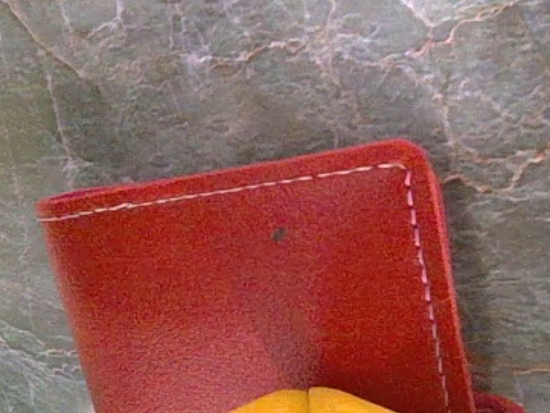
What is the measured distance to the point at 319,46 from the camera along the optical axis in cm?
9.4

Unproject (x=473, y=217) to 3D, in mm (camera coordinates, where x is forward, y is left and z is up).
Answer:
(91, -31, -2)

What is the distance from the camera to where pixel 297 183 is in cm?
9.3

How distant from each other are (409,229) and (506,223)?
15 millimetres

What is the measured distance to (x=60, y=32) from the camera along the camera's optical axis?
0.383 feet

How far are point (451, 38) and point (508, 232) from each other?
0.03m

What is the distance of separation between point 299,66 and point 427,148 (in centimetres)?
2.5

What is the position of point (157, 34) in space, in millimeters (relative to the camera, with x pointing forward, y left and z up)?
(107, 21, 31)

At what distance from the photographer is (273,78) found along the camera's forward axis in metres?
0.10

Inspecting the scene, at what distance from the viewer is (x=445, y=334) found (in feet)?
0.30

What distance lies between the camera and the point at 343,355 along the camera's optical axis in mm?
96

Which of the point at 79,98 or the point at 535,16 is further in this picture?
the point at 79,98

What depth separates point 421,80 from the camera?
89mm

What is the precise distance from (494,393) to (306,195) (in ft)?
0.15

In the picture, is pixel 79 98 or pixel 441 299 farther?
pixel 79 98

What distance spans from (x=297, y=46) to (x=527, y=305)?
55mm

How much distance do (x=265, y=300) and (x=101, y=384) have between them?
3.9 cm

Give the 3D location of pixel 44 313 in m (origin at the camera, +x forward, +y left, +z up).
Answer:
(0.143, 0.054, -0.025)

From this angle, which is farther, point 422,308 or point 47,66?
point 47,66

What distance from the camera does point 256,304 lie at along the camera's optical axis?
0.10 metres

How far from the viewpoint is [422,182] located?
86mm
